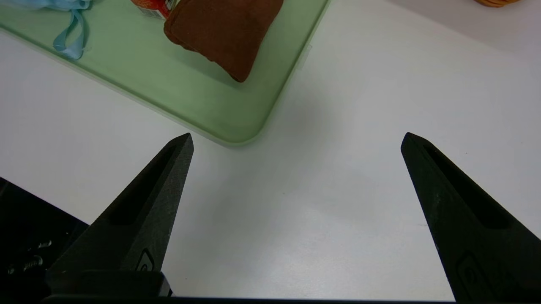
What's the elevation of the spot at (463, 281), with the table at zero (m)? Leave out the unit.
0.212

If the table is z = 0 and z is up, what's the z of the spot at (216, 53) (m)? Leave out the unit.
0.047

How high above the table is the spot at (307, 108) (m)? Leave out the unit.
0.000

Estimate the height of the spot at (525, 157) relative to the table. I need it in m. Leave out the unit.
0.000

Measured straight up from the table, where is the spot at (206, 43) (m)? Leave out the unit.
0.052

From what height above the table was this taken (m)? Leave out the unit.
0.292

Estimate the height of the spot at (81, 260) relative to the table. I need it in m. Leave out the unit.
0.230

